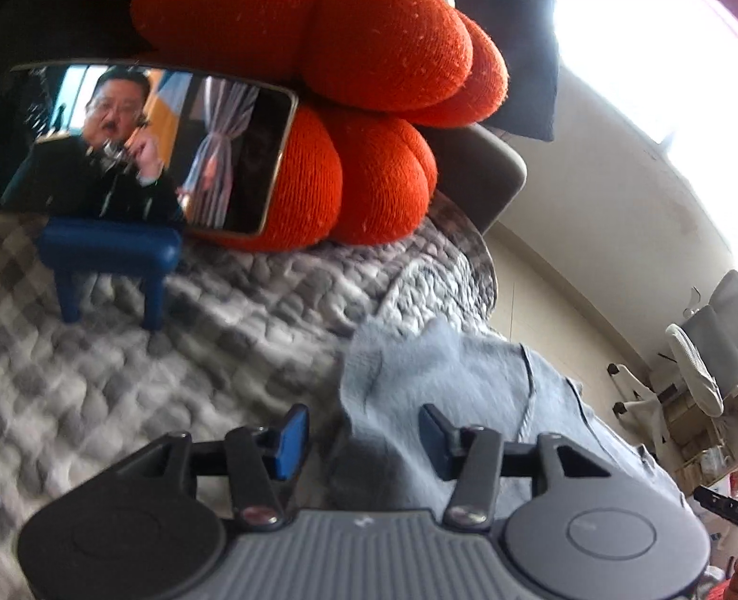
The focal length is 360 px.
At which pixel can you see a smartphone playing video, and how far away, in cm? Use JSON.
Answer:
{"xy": [139, 145], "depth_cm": 12.7}

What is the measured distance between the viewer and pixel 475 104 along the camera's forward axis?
0.258 metres

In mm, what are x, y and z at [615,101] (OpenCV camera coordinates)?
(1314, -1096, 1331)

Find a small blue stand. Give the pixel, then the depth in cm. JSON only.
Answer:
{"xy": [111, 259], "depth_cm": 12.8}

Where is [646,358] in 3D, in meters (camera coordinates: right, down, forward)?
(1.865, 0.346, 1.816)

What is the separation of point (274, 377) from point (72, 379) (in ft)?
0.356

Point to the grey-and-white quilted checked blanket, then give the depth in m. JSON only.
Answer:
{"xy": [129, 373], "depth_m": 0.145}

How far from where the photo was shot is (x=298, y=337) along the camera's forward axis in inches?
7.83

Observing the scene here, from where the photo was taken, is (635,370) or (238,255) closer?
(238,255)

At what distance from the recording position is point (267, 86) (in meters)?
0.144

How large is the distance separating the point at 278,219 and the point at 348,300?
7.6 cm

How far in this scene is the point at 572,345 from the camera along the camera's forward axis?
1492 mm

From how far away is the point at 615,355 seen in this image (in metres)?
1.762

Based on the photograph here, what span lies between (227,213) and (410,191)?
16.5 centimetres

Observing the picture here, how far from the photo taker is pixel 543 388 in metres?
0.266

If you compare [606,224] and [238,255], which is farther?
[606,224]

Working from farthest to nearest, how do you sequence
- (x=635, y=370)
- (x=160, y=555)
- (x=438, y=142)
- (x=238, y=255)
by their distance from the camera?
(x=635, y=370) > (x=438, y=142) > (x=238, y=255) > (x=160, y=555)

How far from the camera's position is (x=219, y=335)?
6.95 inches

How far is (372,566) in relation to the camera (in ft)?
0.155

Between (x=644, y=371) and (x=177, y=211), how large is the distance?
2604mm
